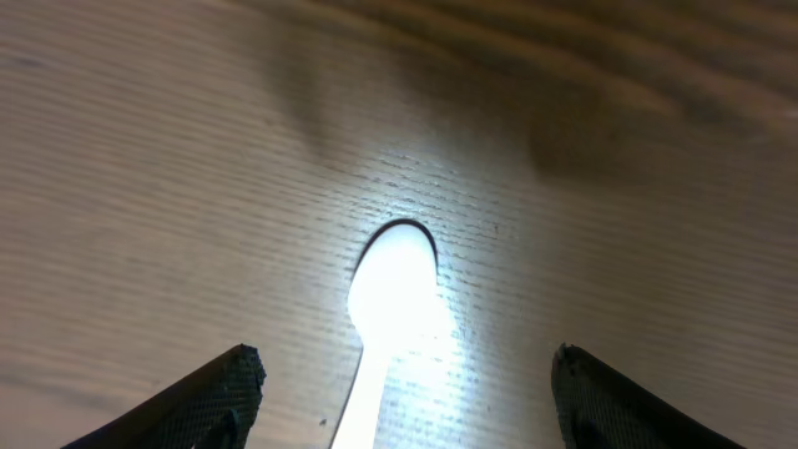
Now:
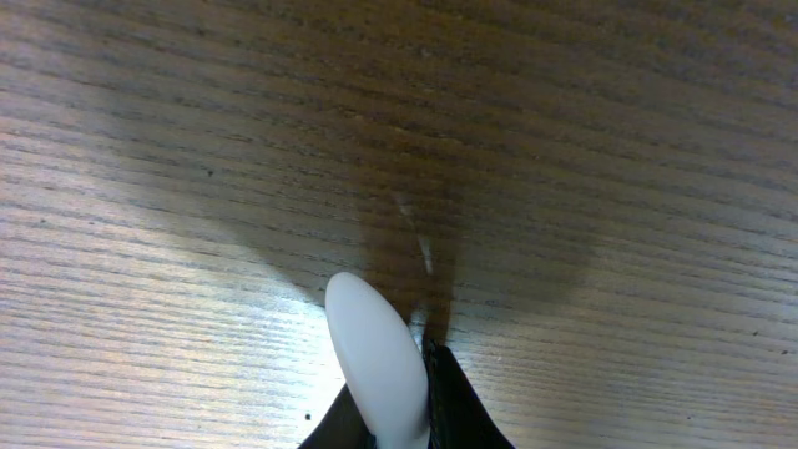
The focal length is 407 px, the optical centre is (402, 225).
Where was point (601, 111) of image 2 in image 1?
[566, 195]
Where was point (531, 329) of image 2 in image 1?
[543, 317]
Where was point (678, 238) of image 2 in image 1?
[617, 261]
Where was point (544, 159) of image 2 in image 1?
[542, 215]
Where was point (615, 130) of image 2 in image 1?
[574, 203]
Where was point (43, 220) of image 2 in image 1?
[308, 235]
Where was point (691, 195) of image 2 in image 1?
[618, 237]
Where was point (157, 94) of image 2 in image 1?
[379, 181]
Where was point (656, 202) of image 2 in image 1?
[601, 240]
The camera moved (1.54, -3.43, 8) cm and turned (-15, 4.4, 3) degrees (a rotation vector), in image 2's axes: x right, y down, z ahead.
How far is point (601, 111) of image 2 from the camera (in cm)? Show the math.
Same point in image 1: (566, 195)
Lens distortion: small
Corrected for the turn = (566, 195) rotated by (15, -4.4, -3) degrees = (534, 77)
Shift in x = 534 - 601 = -67 px
Pixels from centre = 534 - 402 = 132 px
Depth = (focal length × move right - pixels from centre × move ahead) / shift = (407 × 1.54 - 132 × 8) / (-67) = (626.78 - 1056) / (-67) = -429.22 / (-67) = 6.4 cm
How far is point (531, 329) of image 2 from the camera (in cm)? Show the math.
Same point in image 1: (543, 317)
Lens distortion: small
Corrected for the turn = (543, 317) rotated by (15, -4.4, -3) degrees = (508, 202)
Shift in y = 202 - 329 = -127 px
Pixels from centre = 202 - 225 = -23 px
Depth = (focal length × move down - pixels from centre × move ahead) / shift = (407 × (-3.43) - (-23) × 8) / (-127) = (-1396.01 - (-184)) / (-127) = -1212.01 / (-127) = 9.5 cm
